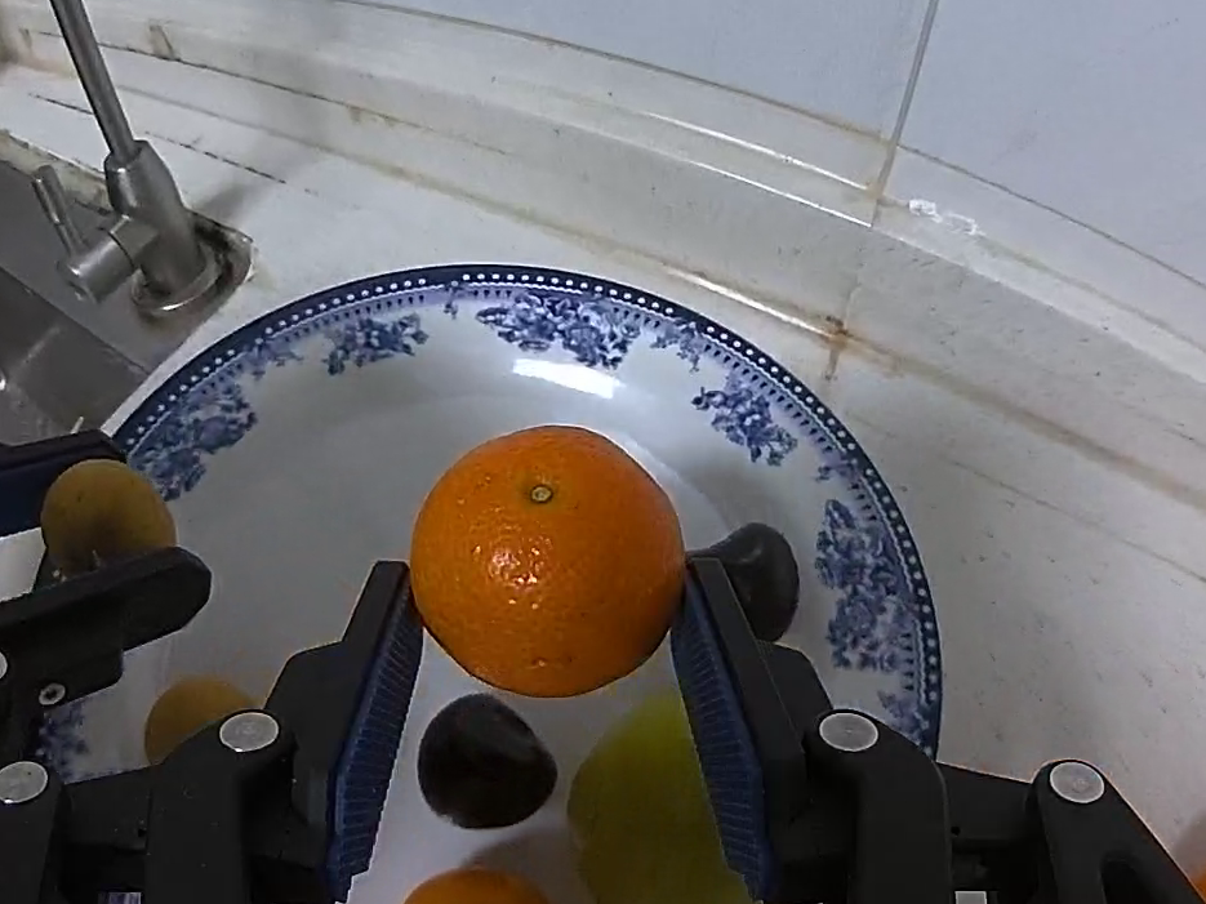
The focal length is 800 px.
If the wrist rolled 180 degrees so the camera is upside down, would the curved faucet show up to the left or right of the large orange @ (548, 559)?
right

If the photo were read like a map with north at the top, which of the brown kiwi or the dark plum would be further south?
the dark plum

Pulling the blue-and-white patterned plate @ (871, 513) to centre it in the picture: is the trailing edge its right or left side?
right

Should a rope on the curved faucet be pulled rightwards to centre it in the frame?
yes

Scanning upward from the bottom edge of the image, which of the curved faucet or the green-yellow fruit @ (652, 836) do you hit last?
the curved faucet

Which image direction, left or right, takes a centred tool away from the brown kiwi?
right

